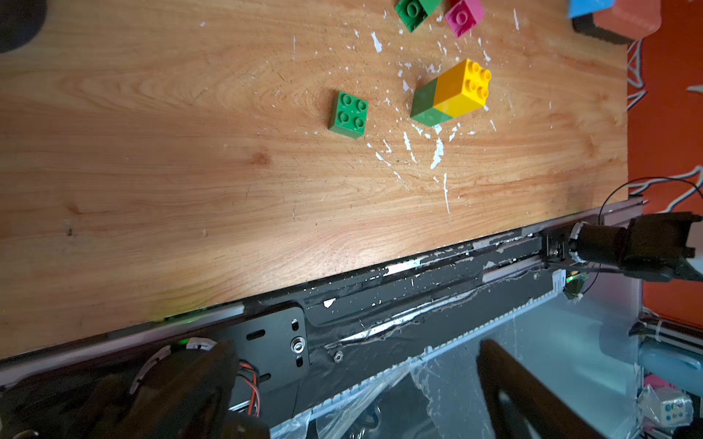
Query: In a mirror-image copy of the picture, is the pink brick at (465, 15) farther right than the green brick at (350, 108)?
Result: no
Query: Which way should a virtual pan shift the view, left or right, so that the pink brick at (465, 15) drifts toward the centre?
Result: right
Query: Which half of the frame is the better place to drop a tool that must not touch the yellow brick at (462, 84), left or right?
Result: left
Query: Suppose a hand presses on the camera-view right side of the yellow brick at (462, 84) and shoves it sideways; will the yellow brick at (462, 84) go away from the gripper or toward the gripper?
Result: toward the gripper
